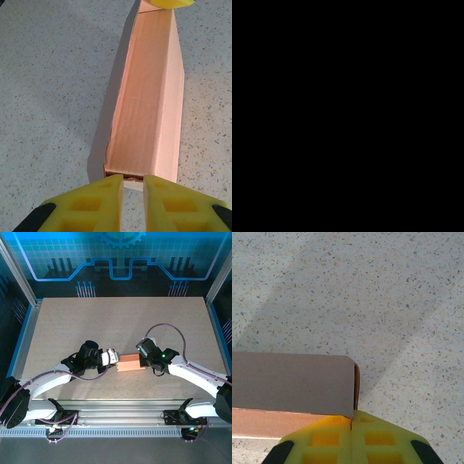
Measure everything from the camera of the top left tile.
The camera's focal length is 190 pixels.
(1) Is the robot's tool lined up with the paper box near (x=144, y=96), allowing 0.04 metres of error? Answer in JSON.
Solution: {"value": true}
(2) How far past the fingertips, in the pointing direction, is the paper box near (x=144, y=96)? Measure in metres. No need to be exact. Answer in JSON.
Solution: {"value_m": 0.05}
